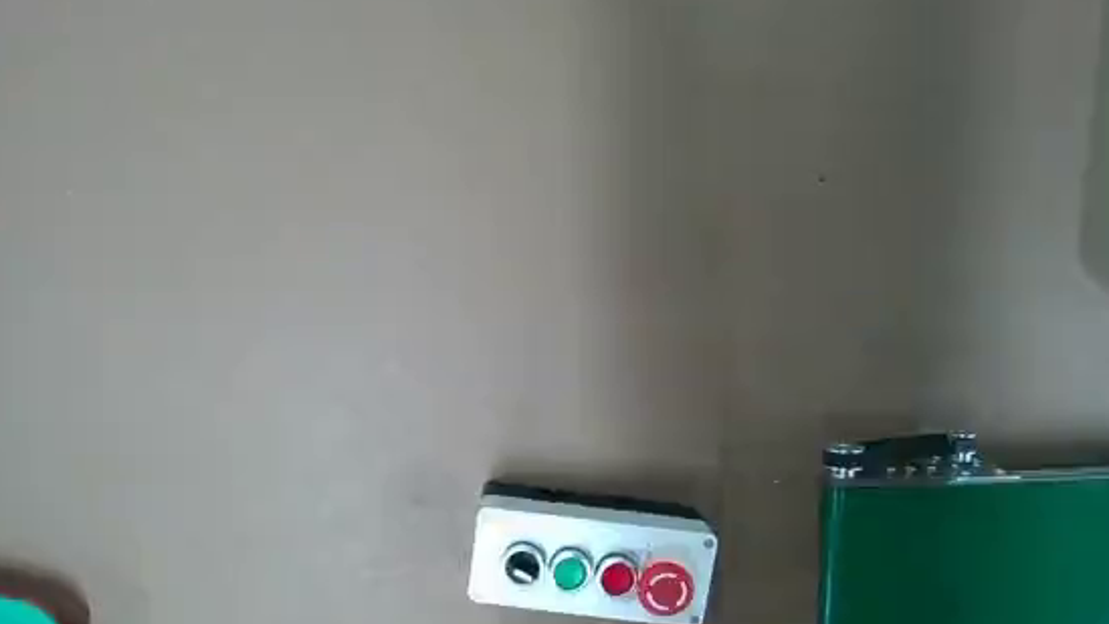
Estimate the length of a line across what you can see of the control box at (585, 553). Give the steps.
Actual span ≈ 16.8 cm
Endpoints: (476, 540), (712, 570)
Span in pixels = √((712 − 476)² + (570 − 540)²) = 238 px
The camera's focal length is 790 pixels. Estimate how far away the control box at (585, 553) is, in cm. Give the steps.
Distance = focal length × actual span ÷ span in pixels = 790 × 16.8 ÷ 238 = 55.8 cm
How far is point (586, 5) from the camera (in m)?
0.549
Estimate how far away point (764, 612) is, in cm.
63.2
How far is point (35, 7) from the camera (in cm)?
54.5
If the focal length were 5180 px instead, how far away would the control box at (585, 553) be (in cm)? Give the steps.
Distance = focal length × actual span ÷ span in pixels = 5180 × 16.8 ÷ 238 = 365.6 cm
